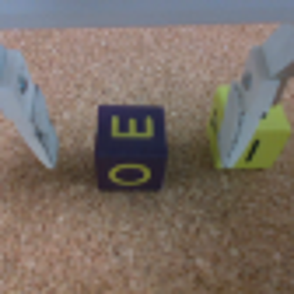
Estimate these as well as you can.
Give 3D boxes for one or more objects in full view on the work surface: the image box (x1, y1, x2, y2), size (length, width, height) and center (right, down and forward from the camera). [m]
1. purple letter cube: [94, 105, 168, 189]; [0.035, 0.034, 0.034]; [-0.009, 0.002, 0.197] m

